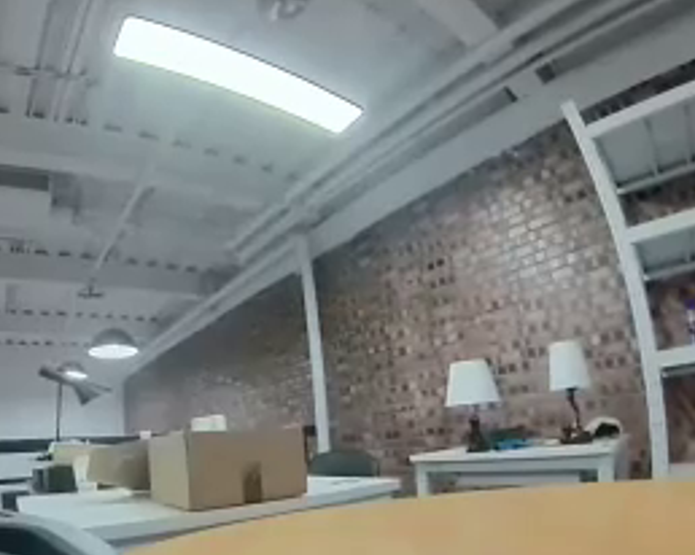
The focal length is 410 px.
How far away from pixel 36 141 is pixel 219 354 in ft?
8.022

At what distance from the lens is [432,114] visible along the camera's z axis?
2.216 metres

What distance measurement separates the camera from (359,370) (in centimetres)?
265.1

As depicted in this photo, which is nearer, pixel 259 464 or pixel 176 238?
pixel 259 464

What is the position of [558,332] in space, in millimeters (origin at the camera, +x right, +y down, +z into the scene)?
(982, 205, 1919)

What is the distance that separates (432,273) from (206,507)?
2.072m

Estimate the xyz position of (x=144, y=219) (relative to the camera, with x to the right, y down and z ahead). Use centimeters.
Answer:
(-149.0, -51.4, 290.5)

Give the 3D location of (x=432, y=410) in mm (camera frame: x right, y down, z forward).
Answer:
(490, 698, 2220)

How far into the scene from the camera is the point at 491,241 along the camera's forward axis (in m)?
2.247

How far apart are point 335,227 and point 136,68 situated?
1.684 meters

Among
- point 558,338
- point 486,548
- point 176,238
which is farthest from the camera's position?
point 176,238

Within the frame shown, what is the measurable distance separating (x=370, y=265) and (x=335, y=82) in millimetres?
1109

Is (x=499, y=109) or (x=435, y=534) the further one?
(x=499, y=109)

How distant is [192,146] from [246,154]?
35.0 cm

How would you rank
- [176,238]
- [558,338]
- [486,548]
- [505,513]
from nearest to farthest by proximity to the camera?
[486,548] → [505,513] → [558,338] → [176,238]

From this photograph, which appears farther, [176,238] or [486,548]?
[176,238]

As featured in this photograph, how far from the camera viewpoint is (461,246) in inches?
92.70

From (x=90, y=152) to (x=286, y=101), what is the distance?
1235mm

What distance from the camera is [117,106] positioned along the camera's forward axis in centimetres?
198.4

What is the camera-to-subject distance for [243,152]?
2.605 meters

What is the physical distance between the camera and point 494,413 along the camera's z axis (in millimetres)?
2014

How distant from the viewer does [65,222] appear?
2.587 meters

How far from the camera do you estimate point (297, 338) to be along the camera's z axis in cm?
304.7
